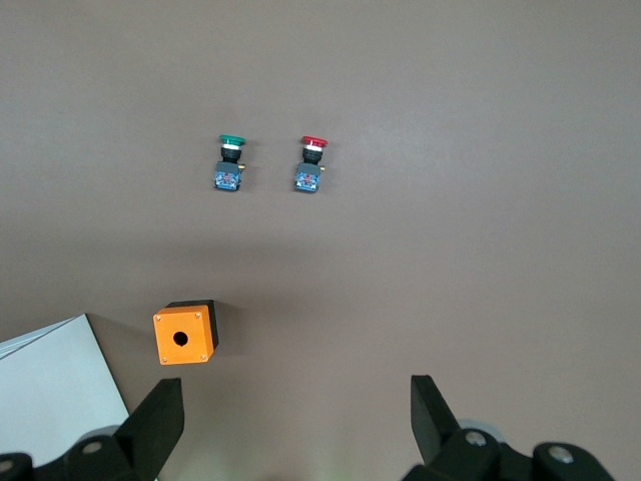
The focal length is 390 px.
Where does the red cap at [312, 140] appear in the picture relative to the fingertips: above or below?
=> above
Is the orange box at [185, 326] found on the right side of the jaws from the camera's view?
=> no
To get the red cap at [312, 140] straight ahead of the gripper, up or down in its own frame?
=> up
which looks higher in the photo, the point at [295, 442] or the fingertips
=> the fingertips
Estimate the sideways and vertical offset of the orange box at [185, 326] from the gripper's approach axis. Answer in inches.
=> 7.3in left, 4.3in down
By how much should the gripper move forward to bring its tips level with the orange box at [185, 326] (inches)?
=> about 15.5in
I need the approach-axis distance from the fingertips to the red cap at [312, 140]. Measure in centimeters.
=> about 41.6cm
